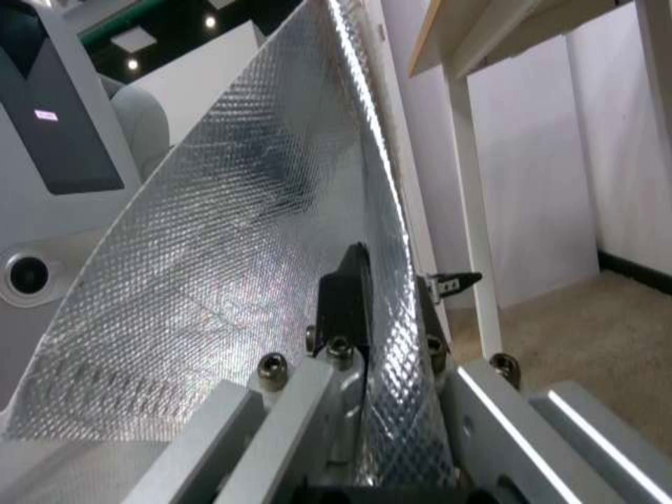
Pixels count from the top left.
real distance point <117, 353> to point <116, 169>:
22.5 centimeters
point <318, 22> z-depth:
14.3 centimeters
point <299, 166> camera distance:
16.3 centimeters
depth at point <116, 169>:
32.2 centimeters
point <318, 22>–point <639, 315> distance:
126.9 centimeters
